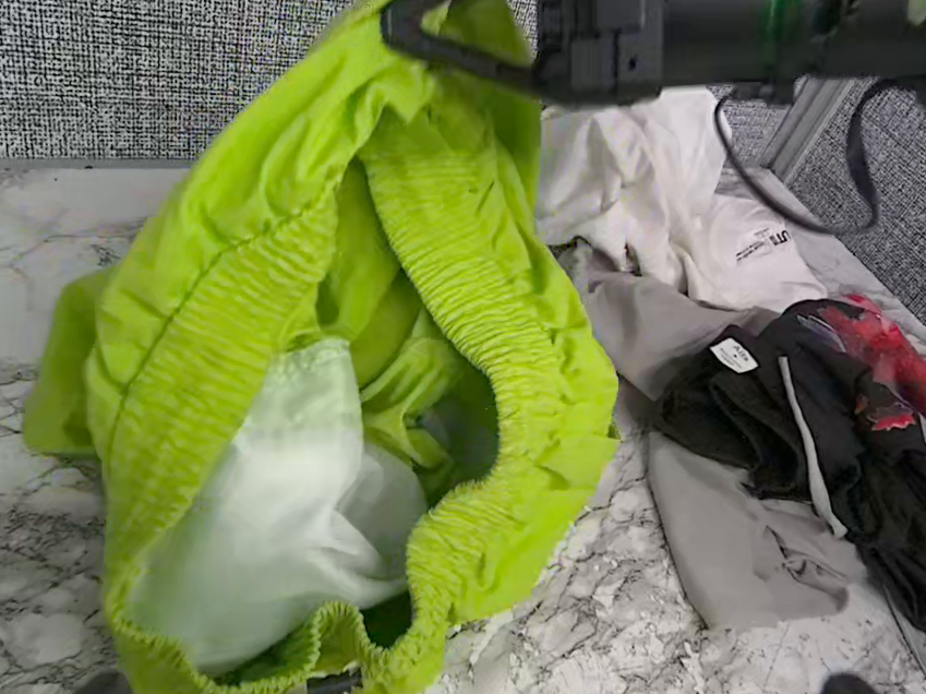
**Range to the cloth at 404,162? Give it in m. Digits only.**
0.308

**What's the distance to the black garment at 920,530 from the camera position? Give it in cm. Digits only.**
48.1

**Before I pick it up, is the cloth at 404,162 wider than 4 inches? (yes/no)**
yes

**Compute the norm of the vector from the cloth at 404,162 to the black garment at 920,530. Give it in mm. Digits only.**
416

